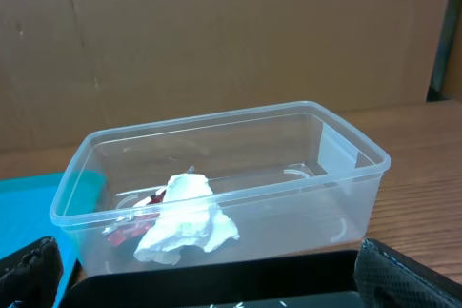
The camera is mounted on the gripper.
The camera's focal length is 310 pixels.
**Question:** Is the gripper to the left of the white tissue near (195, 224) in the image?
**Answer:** No.

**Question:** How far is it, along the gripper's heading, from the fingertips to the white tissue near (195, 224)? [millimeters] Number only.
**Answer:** 155

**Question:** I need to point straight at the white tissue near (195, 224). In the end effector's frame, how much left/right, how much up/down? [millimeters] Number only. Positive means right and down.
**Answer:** -11, 117

